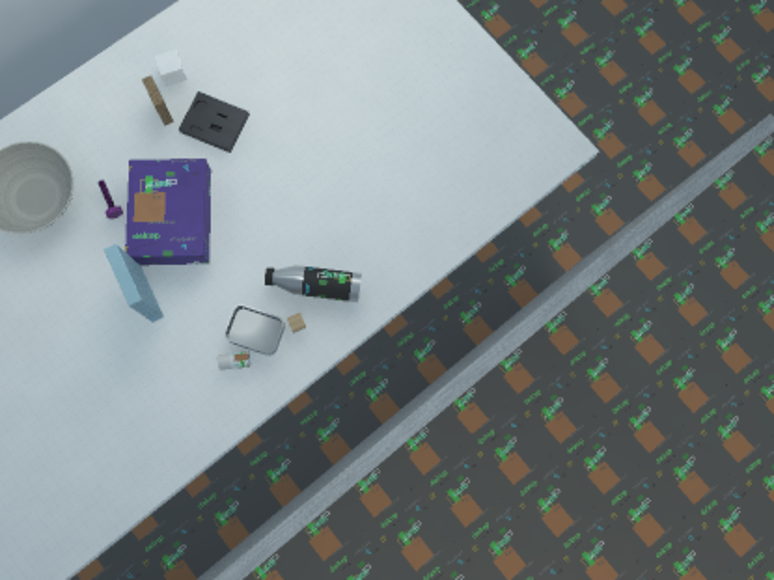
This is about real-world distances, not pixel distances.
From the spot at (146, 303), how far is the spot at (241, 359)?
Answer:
17.8 cm
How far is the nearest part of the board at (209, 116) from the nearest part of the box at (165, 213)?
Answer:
4.3 cm
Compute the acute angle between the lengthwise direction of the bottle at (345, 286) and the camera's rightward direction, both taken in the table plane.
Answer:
7°
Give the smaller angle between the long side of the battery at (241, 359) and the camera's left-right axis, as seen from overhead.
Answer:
7°
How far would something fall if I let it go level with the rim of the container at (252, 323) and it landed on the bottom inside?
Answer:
2.8 cm
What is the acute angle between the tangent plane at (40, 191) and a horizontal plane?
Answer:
0°
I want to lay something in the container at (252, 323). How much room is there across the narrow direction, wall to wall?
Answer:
5.9 cm
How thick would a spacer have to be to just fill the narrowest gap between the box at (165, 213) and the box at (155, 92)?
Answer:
8.7 cm
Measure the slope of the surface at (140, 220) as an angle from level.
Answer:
0°
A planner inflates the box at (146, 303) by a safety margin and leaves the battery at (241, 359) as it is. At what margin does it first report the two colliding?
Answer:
11.6 cm
